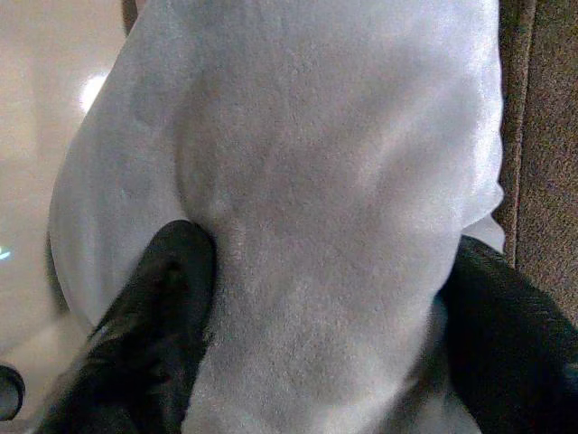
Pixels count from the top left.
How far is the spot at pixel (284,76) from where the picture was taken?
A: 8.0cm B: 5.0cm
A
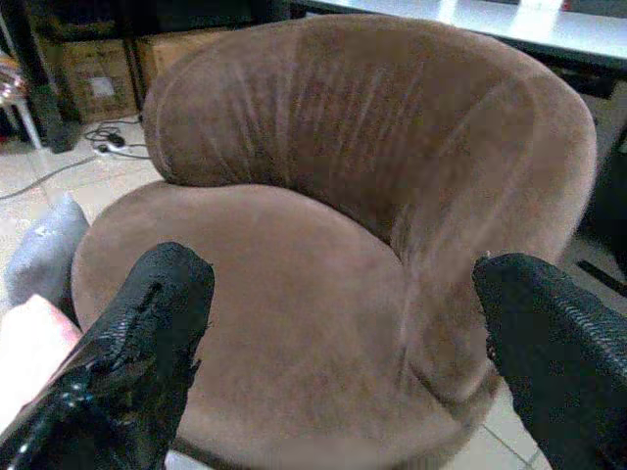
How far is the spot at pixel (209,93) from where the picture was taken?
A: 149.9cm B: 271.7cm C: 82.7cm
C
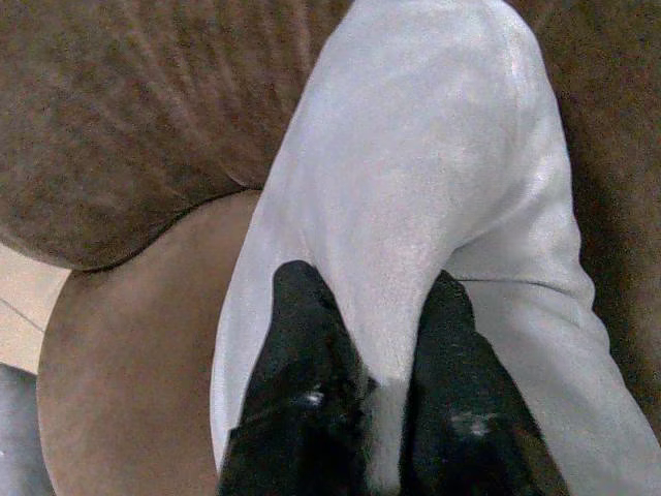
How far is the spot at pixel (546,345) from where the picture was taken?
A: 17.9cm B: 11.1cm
B
